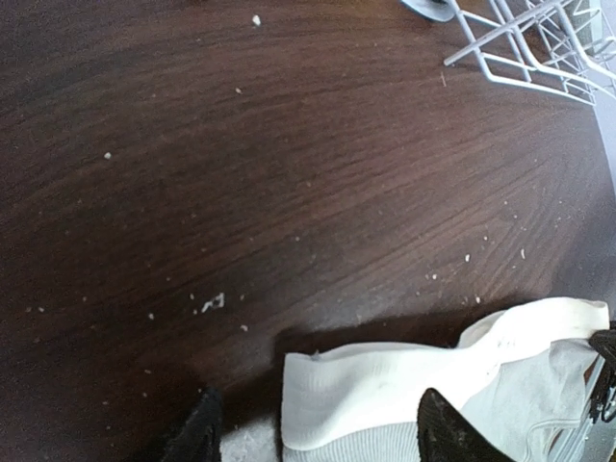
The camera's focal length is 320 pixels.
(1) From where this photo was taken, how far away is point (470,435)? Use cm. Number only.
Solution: 6.2
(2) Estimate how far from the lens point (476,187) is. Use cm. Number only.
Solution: 16.7
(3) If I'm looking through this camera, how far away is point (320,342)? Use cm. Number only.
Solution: 11.7
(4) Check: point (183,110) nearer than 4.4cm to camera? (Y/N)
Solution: N.
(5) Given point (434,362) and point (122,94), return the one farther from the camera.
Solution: point (434,362)
